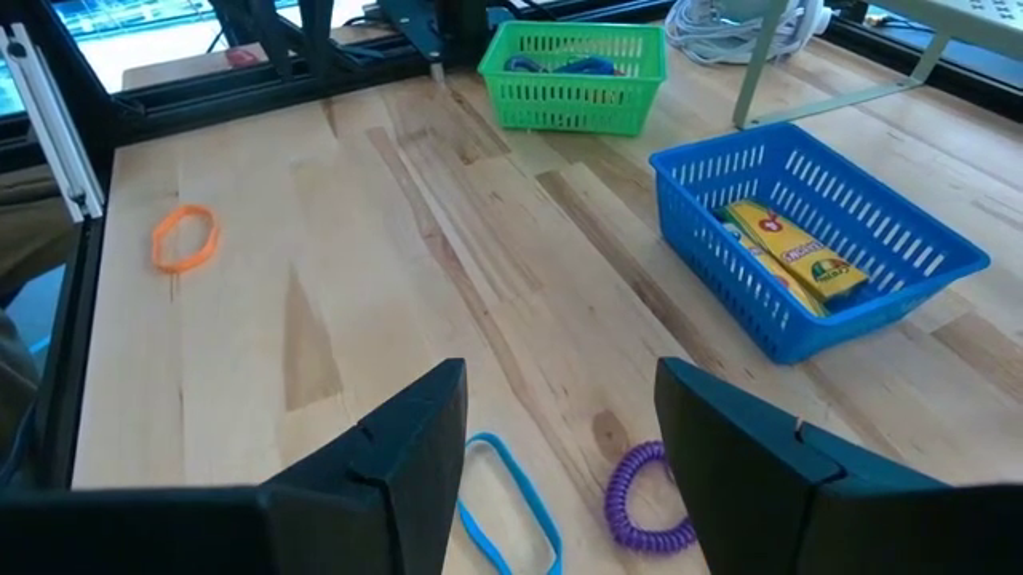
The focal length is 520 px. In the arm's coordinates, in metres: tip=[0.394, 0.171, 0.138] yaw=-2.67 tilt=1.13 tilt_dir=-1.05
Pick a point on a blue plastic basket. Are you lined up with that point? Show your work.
Blue plastic basket: at (816, 240)
Where the gripper would land if lowered straight down: below the image
Gap right in the image ≈ 0.163 m
Gap up in the image ≈ 0.187 m
Image right, in the arm's axes = (cos(yaw), sin(yaw)) = (cos(-2.67), sin(-2.67)) = (-0.891, -0.454)
Image up, in the arm's axes = (-sin(yaw), cos(yaw)) = (0.454, -0.891)
Move = gap right × image right + gap up × image up = 0.163 × (-0.891, -0.454) + 0.187 × (0.454, -0.891) = (-0.060, -0.241) m
Target = tip + move = (0.394, 0.171) + (-0.060, -0.241) = (0.334, -0.070) m
Length of the move = √((-0.060)² + (-0.241)²) = 0.248 m
Lined up (within 0.02 m)? 0.248 ≥ 0.02, so no
